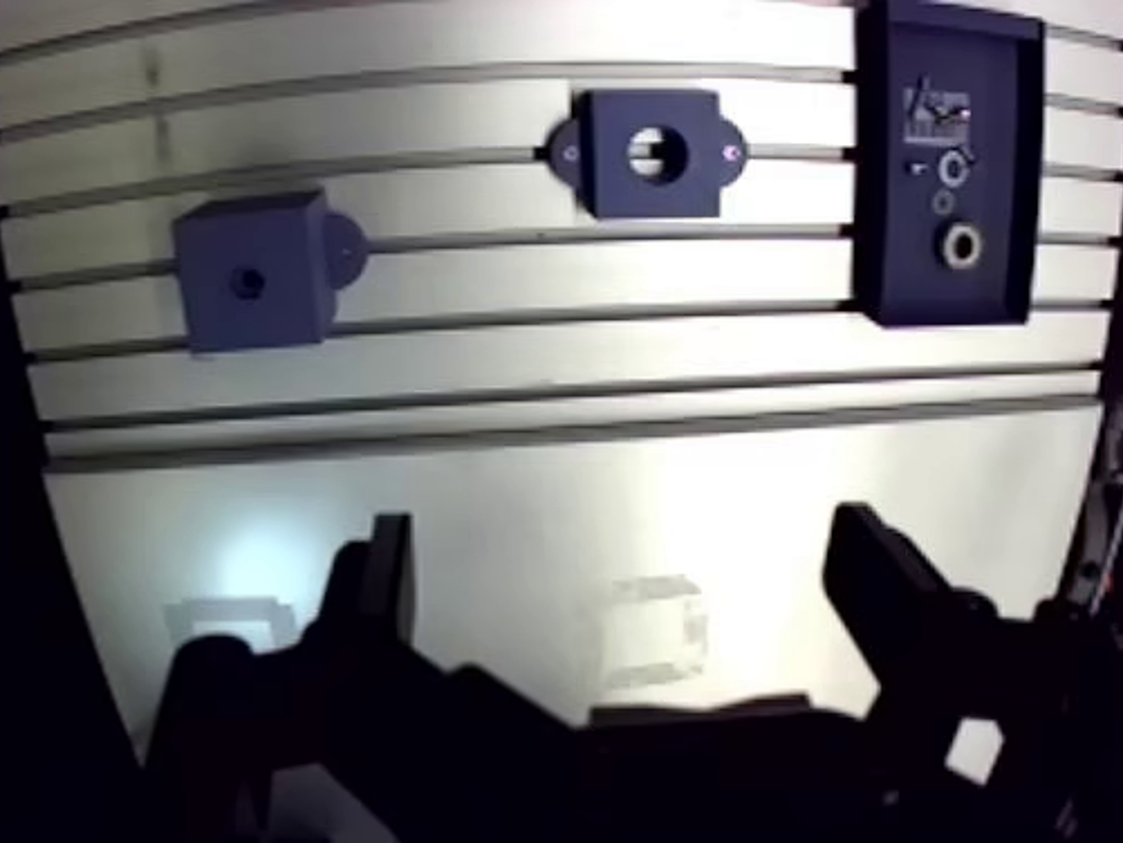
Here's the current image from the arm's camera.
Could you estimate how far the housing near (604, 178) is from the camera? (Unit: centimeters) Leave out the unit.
46.5
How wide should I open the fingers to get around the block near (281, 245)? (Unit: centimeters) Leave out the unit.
8.1
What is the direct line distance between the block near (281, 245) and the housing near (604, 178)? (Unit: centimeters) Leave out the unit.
18.2
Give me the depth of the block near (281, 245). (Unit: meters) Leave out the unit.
0.430
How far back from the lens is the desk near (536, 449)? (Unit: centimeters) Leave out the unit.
54.4
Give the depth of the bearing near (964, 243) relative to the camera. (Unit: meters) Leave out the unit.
0.497
